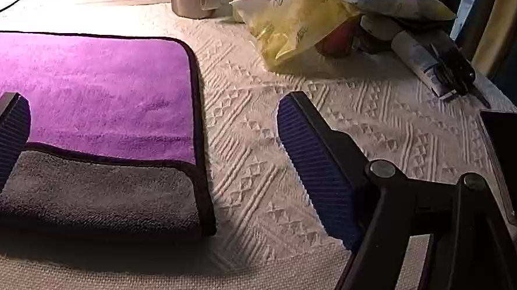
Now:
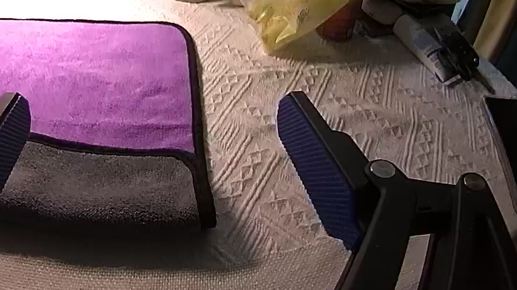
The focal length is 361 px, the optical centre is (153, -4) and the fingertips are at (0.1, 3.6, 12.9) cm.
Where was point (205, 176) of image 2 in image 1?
[206, 187]
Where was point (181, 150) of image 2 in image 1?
[182, 162]
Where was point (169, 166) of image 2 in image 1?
[170, 177]
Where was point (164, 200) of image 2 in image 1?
[166, 208]
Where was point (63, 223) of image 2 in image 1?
[68, 229]
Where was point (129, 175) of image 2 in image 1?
[132, 185]
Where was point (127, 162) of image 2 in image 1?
[130, 172]
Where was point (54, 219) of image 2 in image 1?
[60, 225]
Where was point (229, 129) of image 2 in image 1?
[229, 142]
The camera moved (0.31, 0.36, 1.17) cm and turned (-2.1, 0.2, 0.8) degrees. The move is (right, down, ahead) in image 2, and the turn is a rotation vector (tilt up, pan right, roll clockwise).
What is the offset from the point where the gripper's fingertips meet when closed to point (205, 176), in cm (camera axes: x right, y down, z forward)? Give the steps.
Match in image 1: (206, 187)
Lens distortion: too large to triangulate
Depth by eye ≈ 22.9 cm
Right of the camera ≈ 3.7 cm
Down from the camera ≈ 12.7 cm
Offset = (right, down, depth) − fingertips = (3.7, 12.7, 22.9) − (0.1, 3.6, 12.9) = (3.6, 9.1, 10.0) cm
Between the fingers? no
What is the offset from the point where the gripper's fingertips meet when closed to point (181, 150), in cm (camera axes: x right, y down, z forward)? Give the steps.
Match in image 1: (182, 162)
Lens distortion: too large to triangulate
Depth by eye ≈ 26.6 cm
Right of the camera ≈ 2.2 cm
Down from the camera ≈ 12.2 cm
Offset = (right, down, depth) − fingertips = (2.2, 12.2, 26.6) − (0.1, 3.6, 12.9) = (2.1, 8.6, 13.7) cm
Between the fingers? no
